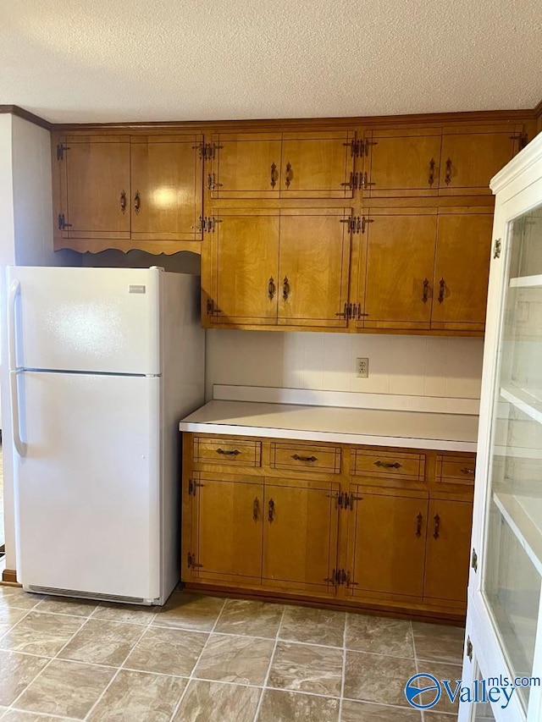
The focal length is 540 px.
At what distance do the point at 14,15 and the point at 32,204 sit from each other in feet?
3.95

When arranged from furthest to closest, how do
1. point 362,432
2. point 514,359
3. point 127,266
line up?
point 127,266
point 362,432
point 514,359

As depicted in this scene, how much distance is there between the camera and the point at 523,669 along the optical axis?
3.70 feet

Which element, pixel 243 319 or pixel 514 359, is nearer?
pixel 514 359

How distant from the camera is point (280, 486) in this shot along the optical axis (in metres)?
2.68

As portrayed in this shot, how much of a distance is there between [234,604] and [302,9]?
2.58 metres

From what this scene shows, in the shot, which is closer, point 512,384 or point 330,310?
point 512,384

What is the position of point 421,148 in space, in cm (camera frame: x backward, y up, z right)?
(-263, 103, 73)

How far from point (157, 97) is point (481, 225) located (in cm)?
163

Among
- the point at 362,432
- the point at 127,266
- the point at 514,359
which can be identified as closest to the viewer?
the point at 514,359

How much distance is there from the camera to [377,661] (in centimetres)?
235

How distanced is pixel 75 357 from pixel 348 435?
1340 millimetres

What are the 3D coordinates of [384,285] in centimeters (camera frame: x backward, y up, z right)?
(-273, 38, 57)

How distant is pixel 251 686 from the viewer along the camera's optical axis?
2191 mm

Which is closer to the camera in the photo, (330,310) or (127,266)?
(330,310)

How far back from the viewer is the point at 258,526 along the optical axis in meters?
2.72

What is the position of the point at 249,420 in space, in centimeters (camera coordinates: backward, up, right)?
(-278, -30, -11)

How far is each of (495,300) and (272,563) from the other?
1873mm

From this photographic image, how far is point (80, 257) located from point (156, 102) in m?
1.15

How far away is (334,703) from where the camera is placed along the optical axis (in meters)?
2.11

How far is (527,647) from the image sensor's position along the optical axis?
3.80 feet

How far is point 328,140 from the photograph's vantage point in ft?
8.88

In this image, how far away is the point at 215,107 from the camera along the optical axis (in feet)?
8.41
